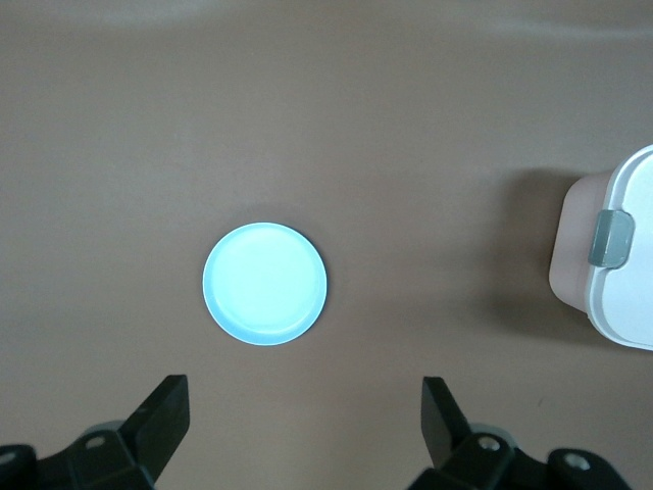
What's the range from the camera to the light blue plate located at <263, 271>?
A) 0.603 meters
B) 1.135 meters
A)
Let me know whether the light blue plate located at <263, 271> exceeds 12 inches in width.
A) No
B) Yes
A)
